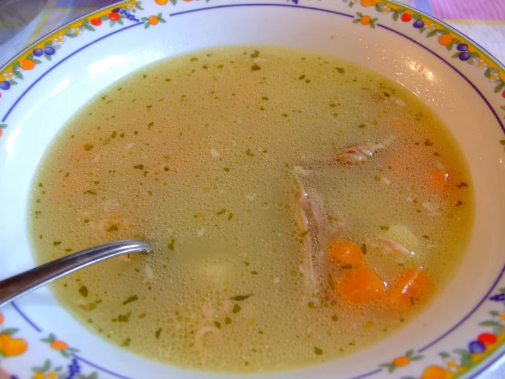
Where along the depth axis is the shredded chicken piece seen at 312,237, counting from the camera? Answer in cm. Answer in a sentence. I'd estimate 23.0 cm.
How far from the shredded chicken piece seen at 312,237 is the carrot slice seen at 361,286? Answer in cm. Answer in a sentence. I'd say 2.7 cm.
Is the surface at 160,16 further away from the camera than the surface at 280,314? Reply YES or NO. YES
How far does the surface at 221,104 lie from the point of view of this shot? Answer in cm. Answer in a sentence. The camera is 27.5 cm from the surface at 221,104.
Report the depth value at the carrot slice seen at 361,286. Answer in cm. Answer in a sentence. I'd estimate 21.6 cm.
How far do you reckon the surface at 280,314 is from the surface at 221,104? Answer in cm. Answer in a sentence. They're about 10.8 cm apart.
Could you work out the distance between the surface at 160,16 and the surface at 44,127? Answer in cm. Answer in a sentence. The distance is about 7.8 cm.
